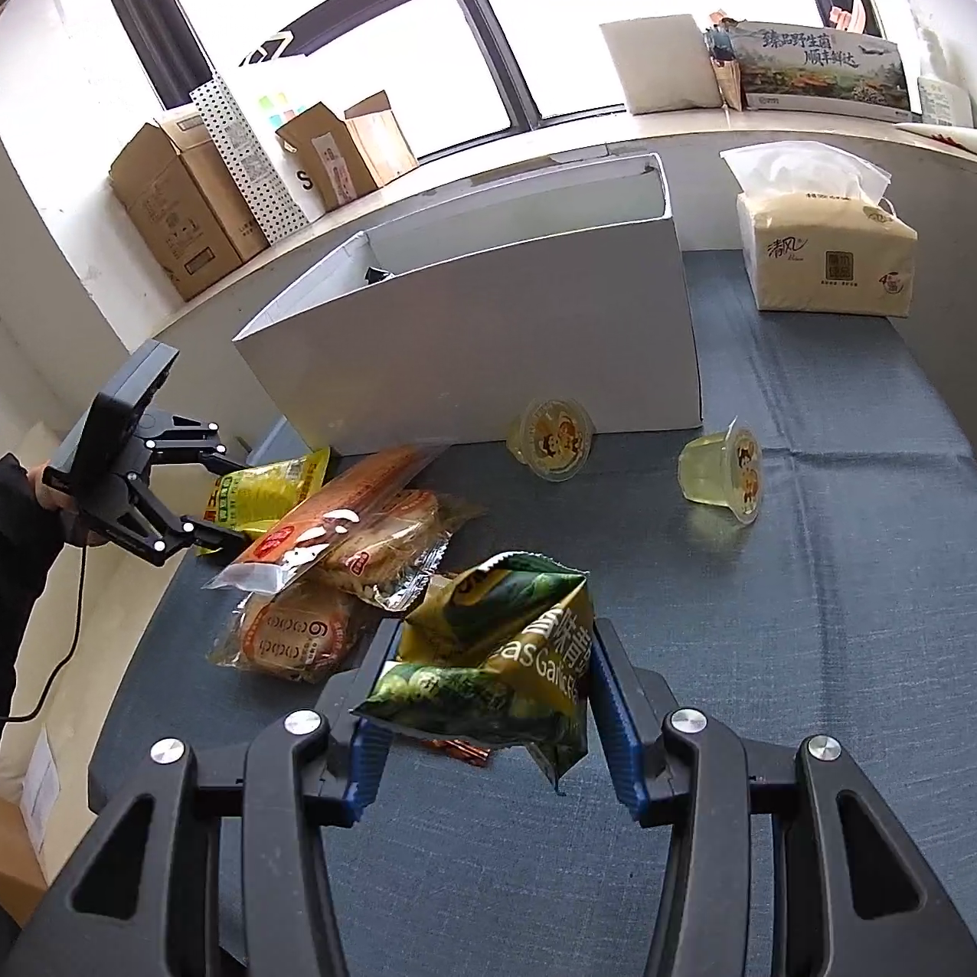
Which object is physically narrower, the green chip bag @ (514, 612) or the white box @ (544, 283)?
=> the green chip bag
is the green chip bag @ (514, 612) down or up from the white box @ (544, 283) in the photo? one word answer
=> down
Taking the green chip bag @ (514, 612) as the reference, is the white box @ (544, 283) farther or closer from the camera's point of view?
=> farther
